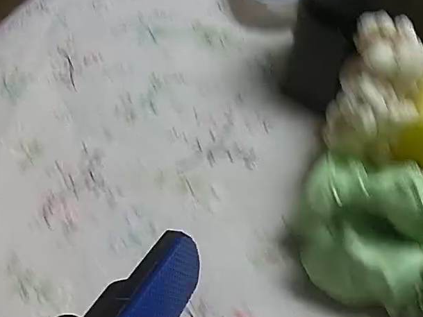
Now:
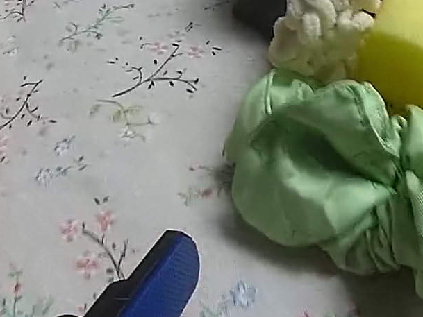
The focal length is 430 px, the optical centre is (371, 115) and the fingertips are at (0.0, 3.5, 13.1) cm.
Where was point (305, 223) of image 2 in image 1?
[367, 285]
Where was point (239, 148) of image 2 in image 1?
[310, 226]
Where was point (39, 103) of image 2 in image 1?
[103, 173]
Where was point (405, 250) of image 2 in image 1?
out of view
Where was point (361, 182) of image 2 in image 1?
[410, 247]
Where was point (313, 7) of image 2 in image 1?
[367, 103]
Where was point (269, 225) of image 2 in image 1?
[336, 288]
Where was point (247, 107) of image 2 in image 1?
[313, 190]
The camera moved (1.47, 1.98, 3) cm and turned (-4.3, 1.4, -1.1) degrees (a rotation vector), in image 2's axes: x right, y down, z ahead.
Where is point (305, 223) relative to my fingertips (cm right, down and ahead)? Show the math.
In image 1: (367, 285)
Lens distortion: large, but it mostly cancels out here
Corrected for the turn = (367, 285) rotated by (4.3, -1.4, 1.1) degrees = (354, 249)
Disparity in x = 354 − 305 = 49 px
Pixels from centre = 354 − 371 = -17 px
Depth = (focal length × move right − pixels from centre × move ahead) ÷ disparity = (430 × 1.47 − (-17) × 3) ÷ 49 = (632.1 − (-51)) ÷ 49 = 683.1 ÷ 49 = 13.9 cm
Right of the camera = (x − centre x) × depth ÷ focal length = (305 − 371) × 13.9 ÷ 430 = -2.1 cm
Down from the camera = (y − centre y) × depth ÷ focal length = (223 − 115) × 13.9 ÷ 430 = 3.5 cm
Offset = (right, down, depth) − fingertips = (-2.1, 3.5, 13.9) − (0.0, 3.5, 13.1) = (-2.1, 0.0, 0.8) cm
Would closing now pinch that exact spot? maybe
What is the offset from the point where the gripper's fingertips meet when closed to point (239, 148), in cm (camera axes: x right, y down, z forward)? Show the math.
In image 1: (310, 226)
Lens distortion: small
Corrected for the turn = (310, 226) rotated by (4.3, -1.4, 1.1) degrees = (299, 191)
Disparity in x = 299 − 239 = 60 px
Pixels from centre = 299 − 371 = -72 px
Depth = (focal length × move right − pixels from centre × move ahead) ÷ disparity = (430 × 1.47 − (-72) × 3) ÷ 60 = (632.1 − (-216)) ÷ 60 = 848.1 ÷ 60 = 14.1 cm
Right of the camera ≈ -4.5 cm
Down from the camera ≈ 1.1 cm
Offset = (right, down, depth) − fingertips = (-4.5, 1.1, 14.1) − (0.0, 3.5, 13.1) = (-4.5, -2.4, 1.0) cm
Would closing now pinch that exact spot? no
